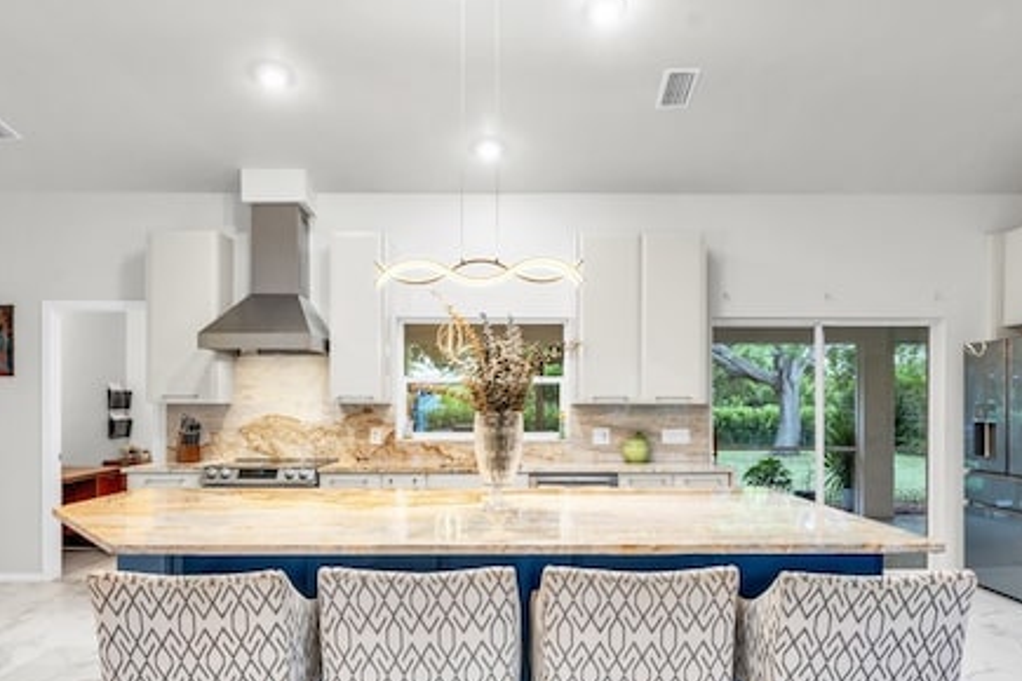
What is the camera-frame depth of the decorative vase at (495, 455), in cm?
260.0
